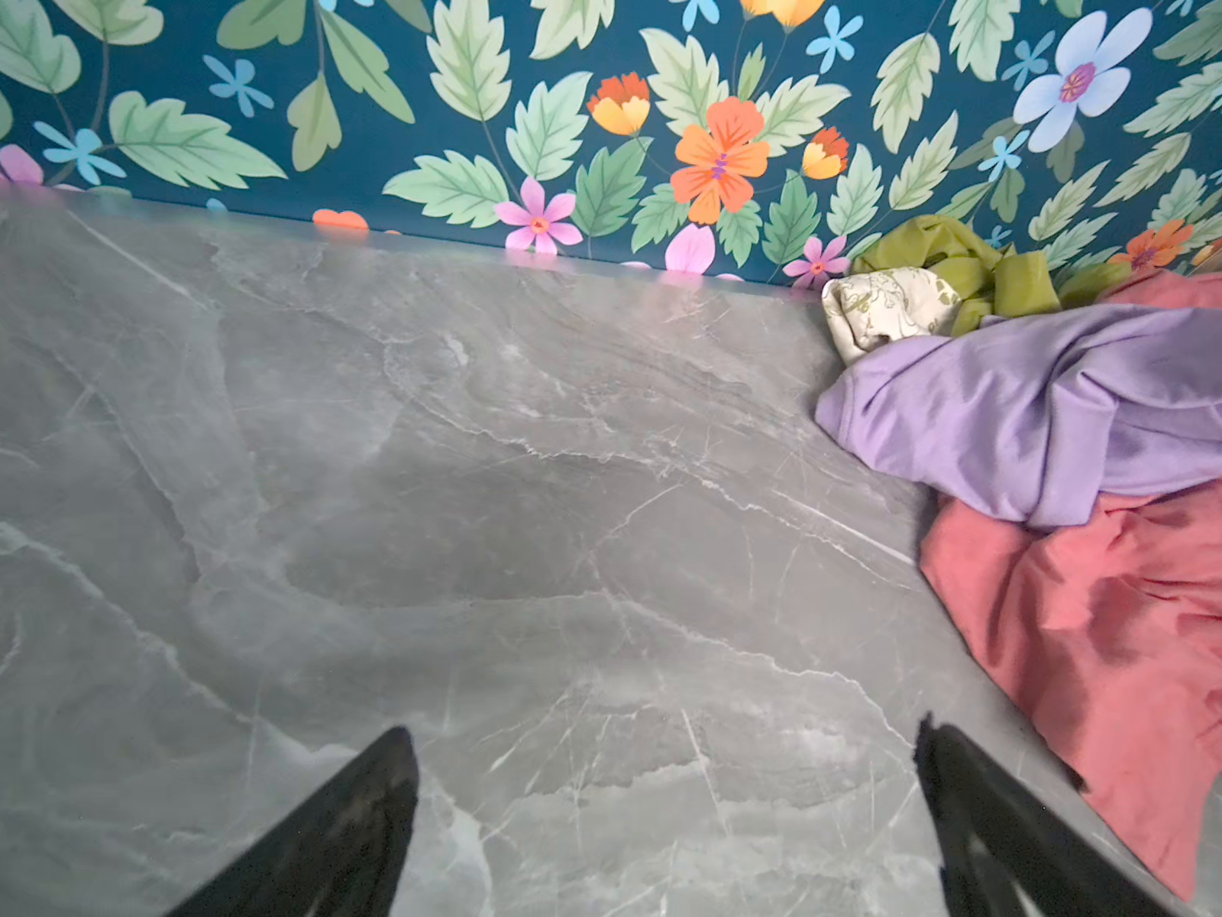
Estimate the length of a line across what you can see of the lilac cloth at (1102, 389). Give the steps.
Real size ≈ 12.4 cm
Opposite edges: (1088, 307), (1121, 493)
Size in pixels = √((1121 − 1088)² + (493 − 307)²) = 189 px
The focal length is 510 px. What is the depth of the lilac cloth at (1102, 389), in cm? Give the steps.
Distance from the camera = focal length × real size / size in pixels = 510 × 12.4 / 189 = 33.5 cm
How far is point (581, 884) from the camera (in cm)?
20.2
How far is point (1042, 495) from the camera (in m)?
0.314
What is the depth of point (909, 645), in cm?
30.0
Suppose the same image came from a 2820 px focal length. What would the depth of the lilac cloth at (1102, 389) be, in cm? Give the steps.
Distance from the camera = focal length × real size / size in pixels = 2820 × 12.4 / 189 = 185.0 cm
